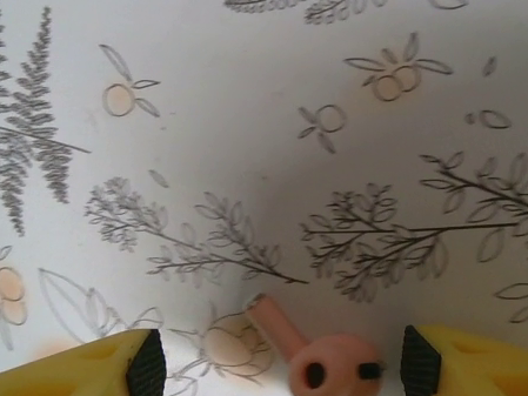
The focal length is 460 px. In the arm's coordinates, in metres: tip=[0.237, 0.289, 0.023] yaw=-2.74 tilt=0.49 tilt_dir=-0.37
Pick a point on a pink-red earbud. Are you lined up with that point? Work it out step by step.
Pink-red earbud: pixel (328, 368)
Where the gripper would land: (298, 330)
Gap right in the image: about 0.010 m
Gap up in the image: about -0.003 m
Image right, in the arm's axes = (cos(yaw), sin(yaw)) = (cos(-2.74), sin(-2.74)) = (-0.920, -0.391)
Image up, in the arm's axes = (-sin(yaw), cos(yaw)) = (0.391, -0.920)
Move = gap right * image right + gap up * image up = 0.010 * (-0.920, -0.391) + (-0.003) * (0.391, -0.920) = (-0.010, -0.001) m
Target = tip + move = (0.237, 0.289) + (-0.010, -0.001) = (0.227, 0.288) m
Length of the move = sqrt((-0.010)^2 + (-0.001)^2) = 0.010 m
Lined up (within 0.02 m)? 0.010 < 0.02, so yes
